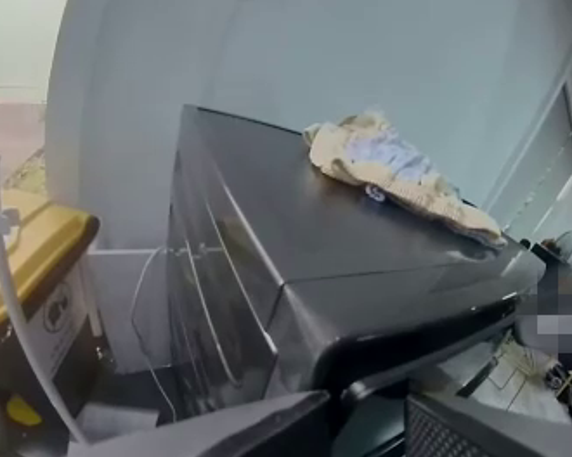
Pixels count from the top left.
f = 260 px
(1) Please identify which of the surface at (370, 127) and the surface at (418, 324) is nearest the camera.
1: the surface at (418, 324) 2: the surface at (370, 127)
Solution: 1
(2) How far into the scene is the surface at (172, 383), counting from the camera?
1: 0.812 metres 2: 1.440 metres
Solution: 1
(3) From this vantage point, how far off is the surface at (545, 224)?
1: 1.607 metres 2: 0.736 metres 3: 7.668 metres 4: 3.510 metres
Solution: 4
